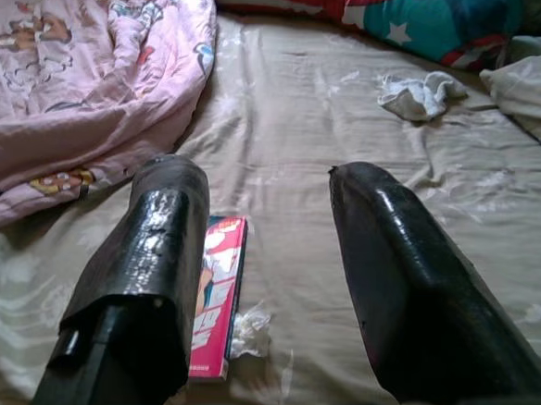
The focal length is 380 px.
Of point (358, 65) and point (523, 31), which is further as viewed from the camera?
point (523, 31)

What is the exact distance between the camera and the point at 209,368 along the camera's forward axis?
34.4 centimetres

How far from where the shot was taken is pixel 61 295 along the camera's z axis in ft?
1.314

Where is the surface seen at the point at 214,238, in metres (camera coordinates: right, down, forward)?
(-0.070, 0.044, 0.464)

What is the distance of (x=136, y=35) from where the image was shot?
0.805 m

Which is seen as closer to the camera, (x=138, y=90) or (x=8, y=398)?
(x=8, y=398)

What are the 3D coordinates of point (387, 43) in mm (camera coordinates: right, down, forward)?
(301, -408, 953)

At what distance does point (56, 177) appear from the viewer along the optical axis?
48.3 cm

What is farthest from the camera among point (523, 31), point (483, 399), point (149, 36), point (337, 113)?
point (523, 31)

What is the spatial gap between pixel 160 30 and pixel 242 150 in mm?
475

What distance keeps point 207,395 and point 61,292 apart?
197 mm

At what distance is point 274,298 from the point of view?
0.421 meters

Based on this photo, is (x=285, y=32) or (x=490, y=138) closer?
(x=490, y=138)

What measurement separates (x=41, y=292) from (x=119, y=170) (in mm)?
191

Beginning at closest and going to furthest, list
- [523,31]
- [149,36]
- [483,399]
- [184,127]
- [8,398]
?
[483,399], [8,398], [184,127], [149,36], [523,31]

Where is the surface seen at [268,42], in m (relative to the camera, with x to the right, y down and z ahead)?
(-0.006, -0.400, 0.923)

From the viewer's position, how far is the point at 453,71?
876 mm

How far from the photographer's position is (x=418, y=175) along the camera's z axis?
61.4cm

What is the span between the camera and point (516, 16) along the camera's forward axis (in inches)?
32.15

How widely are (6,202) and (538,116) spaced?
0.864 metres

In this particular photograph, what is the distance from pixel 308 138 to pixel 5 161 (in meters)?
0.454

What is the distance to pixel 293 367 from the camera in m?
0.371

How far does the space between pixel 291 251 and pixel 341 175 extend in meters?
0.385
